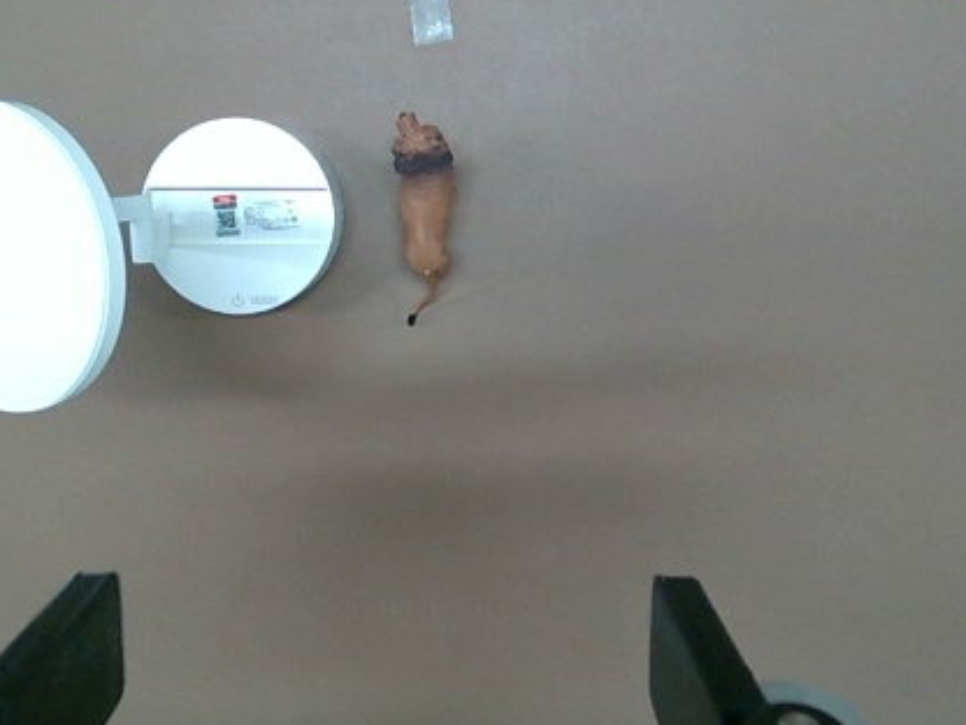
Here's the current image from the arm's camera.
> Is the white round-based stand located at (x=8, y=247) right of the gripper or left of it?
left
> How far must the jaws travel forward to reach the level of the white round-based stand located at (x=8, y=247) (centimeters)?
16.8 centimeters
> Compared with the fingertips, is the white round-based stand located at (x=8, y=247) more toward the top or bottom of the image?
top
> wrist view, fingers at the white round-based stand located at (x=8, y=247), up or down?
up
